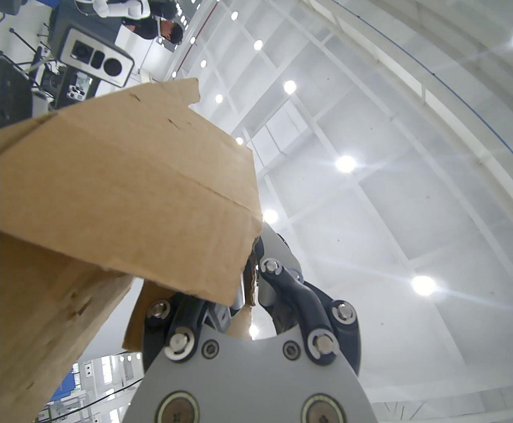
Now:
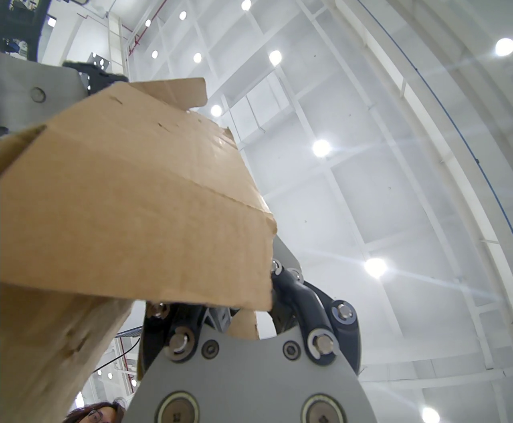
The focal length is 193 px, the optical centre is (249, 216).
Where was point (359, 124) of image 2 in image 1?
[383, 136]
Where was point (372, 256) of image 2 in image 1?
[419, 273]
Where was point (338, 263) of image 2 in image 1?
[380, 284]
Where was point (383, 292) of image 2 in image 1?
[436, 314]
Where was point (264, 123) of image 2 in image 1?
[285, 147]
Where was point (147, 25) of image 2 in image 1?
[174, 76]
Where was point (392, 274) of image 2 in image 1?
[444, 294]
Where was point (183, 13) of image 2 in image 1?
[204, 61]
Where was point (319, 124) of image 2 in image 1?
[341, 141]
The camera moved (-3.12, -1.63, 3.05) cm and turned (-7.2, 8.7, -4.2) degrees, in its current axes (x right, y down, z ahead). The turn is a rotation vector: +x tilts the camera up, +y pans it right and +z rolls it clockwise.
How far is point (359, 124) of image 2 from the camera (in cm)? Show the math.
In image 1: (383, 136)
Lens distortion: too large to triangulate
Depth by eye ≈ 366.4 cm
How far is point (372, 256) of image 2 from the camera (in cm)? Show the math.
In image 1: (419, 273)
Lens distortion: too large to triangulate
Depth by eye ≈ 355.1 cm
